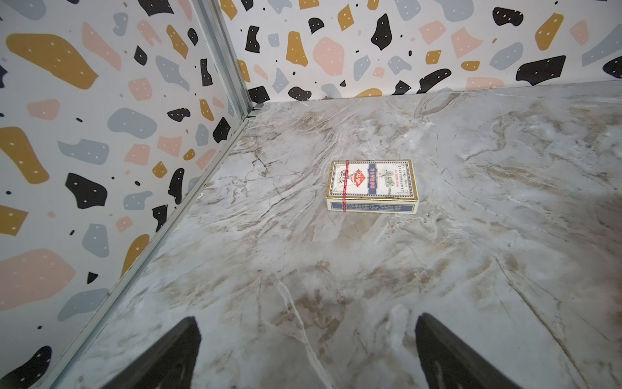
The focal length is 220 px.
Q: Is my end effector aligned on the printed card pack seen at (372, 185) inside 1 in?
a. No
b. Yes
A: a
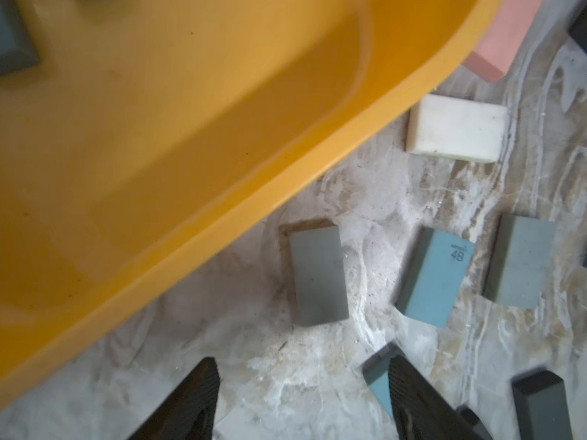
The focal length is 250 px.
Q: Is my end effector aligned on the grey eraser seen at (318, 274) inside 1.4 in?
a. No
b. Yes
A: b
